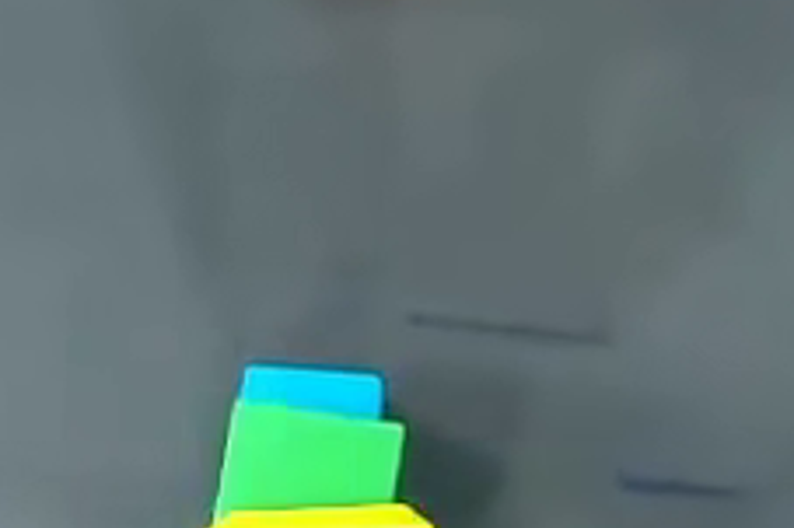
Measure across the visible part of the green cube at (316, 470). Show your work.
Physical size ≈ 3.0 cm
Endpoints: (225, 457), (398, 482)
Apparent size = √((398 − 225)² + (482 − 457)²) = 175 px
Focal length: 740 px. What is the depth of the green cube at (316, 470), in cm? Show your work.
Distance = focal length × physical size / apparent size = 740 × 3.0 / 175 = 12.7 cm
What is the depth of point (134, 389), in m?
0.188
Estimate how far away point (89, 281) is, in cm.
19.3
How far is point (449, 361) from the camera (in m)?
0.186
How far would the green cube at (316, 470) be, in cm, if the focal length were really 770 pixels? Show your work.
Distance = focal length × physical size / apparent size = 770 × 3.0 / 175 = 13.2 cm
